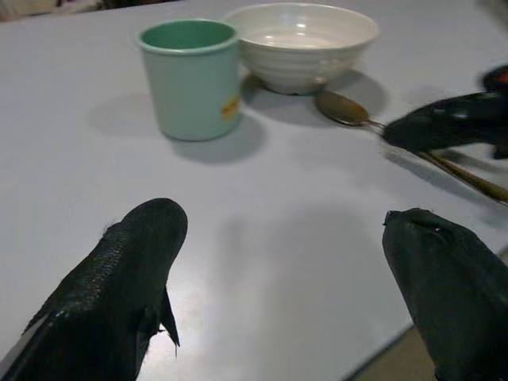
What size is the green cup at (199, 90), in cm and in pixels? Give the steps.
True size ≈ 11.5 cm
Edges: (182, 20), (212, 138)
Apparent size = √((212 − 182)² + (138 − 20)²) = 122 px
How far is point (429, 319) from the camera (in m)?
0.075
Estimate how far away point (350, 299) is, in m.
0.187
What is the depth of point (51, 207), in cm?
24.0
